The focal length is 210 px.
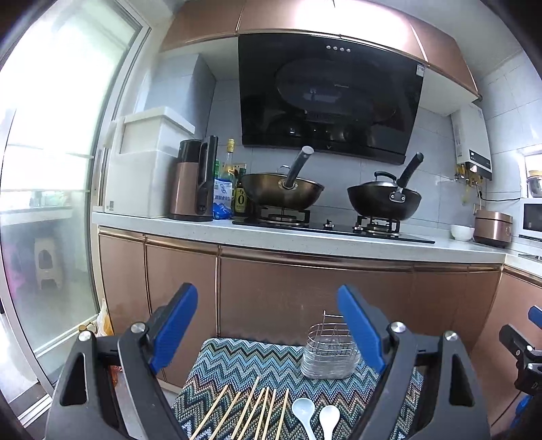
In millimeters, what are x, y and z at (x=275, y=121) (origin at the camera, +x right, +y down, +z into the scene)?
(35, -519, 924)

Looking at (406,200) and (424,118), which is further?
(424,118)

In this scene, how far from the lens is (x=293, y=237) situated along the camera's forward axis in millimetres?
518

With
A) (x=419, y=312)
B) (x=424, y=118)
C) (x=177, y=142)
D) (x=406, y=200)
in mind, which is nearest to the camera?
(x=419, y=312)

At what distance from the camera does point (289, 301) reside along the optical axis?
21.46 inches

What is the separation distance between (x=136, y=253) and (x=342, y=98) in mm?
976

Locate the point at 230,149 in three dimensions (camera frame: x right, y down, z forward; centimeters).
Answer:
(-16.7, -34.6, 86.2)

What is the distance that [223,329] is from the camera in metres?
0.579

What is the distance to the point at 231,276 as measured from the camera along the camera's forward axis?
1.818 ft

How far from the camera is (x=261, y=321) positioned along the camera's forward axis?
0.562m

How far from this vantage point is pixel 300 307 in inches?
21.42

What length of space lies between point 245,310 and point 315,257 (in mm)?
252

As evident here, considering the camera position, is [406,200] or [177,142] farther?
[177,142]

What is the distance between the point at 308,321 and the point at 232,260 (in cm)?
27.8

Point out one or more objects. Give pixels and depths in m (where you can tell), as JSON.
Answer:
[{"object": "white spoon", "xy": [329, 421]}, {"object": "glass door", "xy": [44, 203]}, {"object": "zigzag-patterned cloth", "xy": [244, 369], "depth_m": 0.435}, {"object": "pale blue spoon", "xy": [305, 415]}, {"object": "wire utensil holder", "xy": [330, 352]}]

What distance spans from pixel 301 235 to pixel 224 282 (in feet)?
0.811

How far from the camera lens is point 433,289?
49.6 cm

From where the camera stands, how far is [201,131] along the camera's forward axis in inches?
40.10
